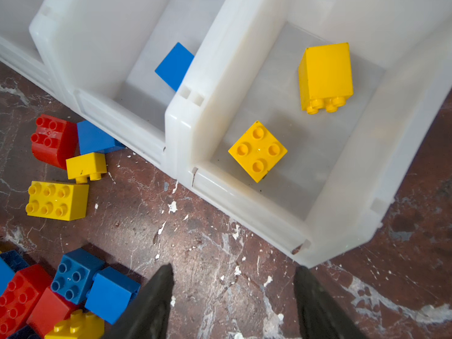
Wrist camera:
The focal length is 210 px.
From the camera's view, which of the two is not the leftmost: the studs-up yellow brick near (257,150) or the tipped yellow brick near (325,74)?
The tipped yellow brick
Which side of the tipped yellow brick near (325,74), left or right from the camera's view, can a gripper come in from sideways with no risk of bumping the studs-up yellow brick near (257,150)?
Right
